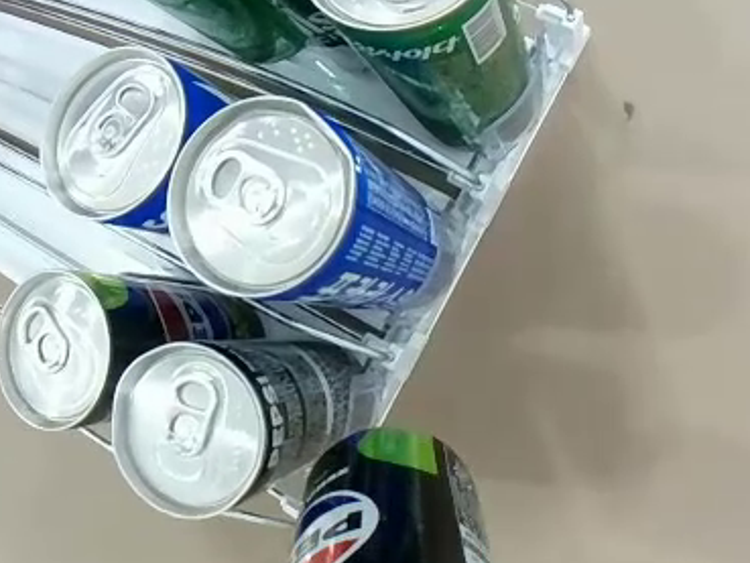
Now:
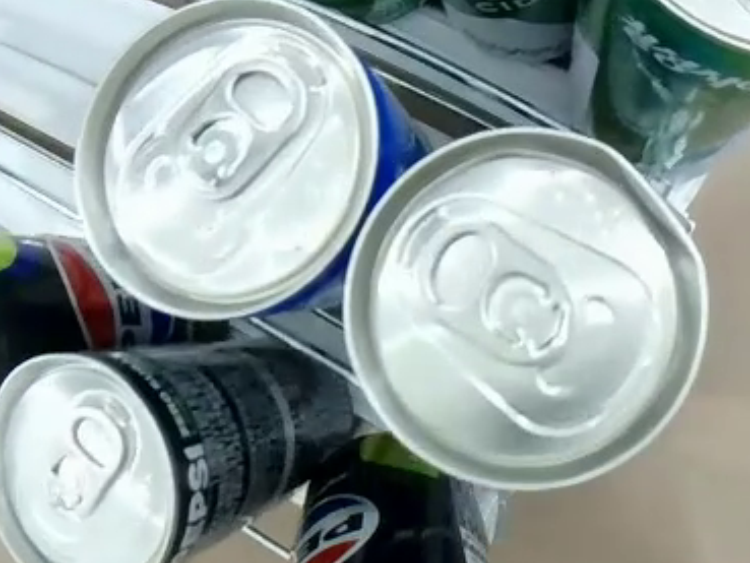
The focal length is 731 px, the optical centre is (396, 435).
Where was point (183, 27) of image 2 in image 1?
[97, 67]
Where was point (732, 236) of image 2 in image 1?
[556, 196]
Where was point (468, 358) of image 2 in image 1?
[232, 229]
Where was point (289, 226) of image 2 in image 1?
[144, 168]
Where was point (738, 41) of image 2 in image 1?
[378, 28]
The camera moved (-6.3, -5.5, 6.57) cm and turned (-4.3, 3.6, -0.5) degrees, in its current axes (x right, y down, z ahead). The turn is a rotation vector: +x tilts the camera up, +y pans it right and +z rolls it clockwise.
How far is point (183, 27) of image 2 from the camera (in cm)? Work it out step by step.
Same point in image 1: (97, 67)
Lens distortion: too large to triangulate
Depth ~ 10.3 cm
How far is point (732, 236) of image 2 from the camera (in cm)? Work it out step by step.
Same point in image 1: (556, 196)
Lens distortion: too large to triangulate
Depth ~ 22.1 cm
